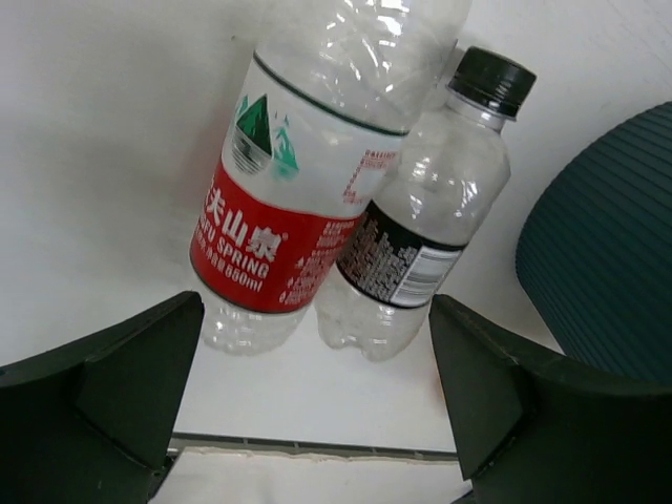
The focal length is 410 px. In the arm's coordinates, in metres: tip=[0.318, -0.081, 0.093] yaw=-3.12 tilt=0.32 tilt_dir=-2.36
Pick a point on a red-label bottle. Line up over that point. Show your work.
Red-label bottle: pixel (278, 210)
Where the gripper would land: (303, 268)
Offset right in the picture ~ -0.007 m
Offset up in the picture ~ 0.028 m
Picture right, in the arm's axes = (cos(yaw), sin(yaw)) = (cos(-3.12), sin(-3.12)) = (-1.000, -0.022)
Picture up, in the arm's axes = (-sin(yaw), cos(yaw)) = (0.022, -1.000)
Move = offset right * picture right + offset up * picture up = -0.007 * (-1.000, -0.022) + 0.028 * (0.022, -1.000) = (0.008, -0.028) m
Goal = tip + move = (0.318, -0.081) + (0.008, -0.028) = (0.326, -0.109) m
Length of the move = sqrt(0.008**2 + (-0.028)**2) = 0.029 m
Lined up already (within 0.02 m)? 0.029 >= 0.02, so no
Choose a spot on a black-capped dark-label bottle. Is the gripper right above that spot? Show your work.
Black-capped dark-label bottle: pixel (418, 239)
Where the gripper would land: (303, 268)
Offset right in the picture ~ 0.050 m
Offset up in the picture ~ 0.003 m
Picture right, in the arm's axes = (cos(yaw), sin(yaw)) = (cos(-3.12), sin(-3.12)) = (-1.000, -0.022)
Picture up, in the arm's axes = (-sin(yaw), cos(yaw)) = (0.022, -1.000)
Move = offset right * picture right + offset up * picture up = 0.050 * (-1.000, -0.022) + 0.003 * (0.022, -1.000) = (-0.050, -0.004) m
Goal = tip + move = (0.318, -0.081) + (-0.050, -0.004) = (0.268, -0.085) m
Length of the move = sqrt((-0.050)**2 + (-0.004)**2) = 0.050 m
Lined up (within 0.02 m)? 0.050 >= 0.02, so no
